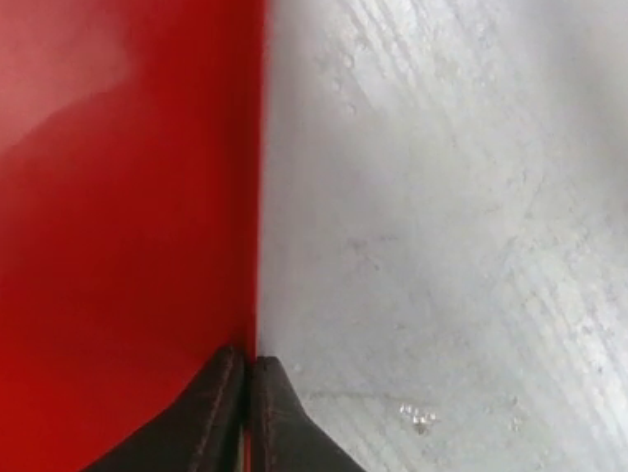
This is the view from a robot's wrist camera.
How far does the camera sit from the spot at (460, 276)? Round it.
Around 0.15 m
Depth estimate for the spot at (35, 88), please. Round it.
Around 0.13 m
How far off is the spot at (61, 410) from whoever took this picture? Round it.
Around 0.15 m
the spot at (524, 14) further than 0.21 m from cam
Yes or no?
No
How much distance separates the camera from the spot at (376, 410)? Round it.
Around 0.16 m
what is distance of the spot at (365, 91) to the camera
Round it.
Around 0.13 m
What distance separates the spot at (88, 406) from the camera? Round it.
Around 0.15 m
